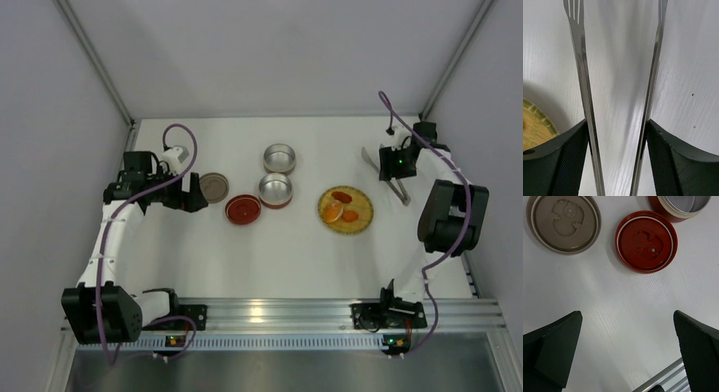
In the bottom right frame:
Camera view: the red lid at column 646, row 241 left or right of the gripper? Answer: Confirmed: right.
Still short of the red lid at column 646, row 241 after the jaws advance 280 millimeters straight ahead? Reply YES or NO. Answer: NO
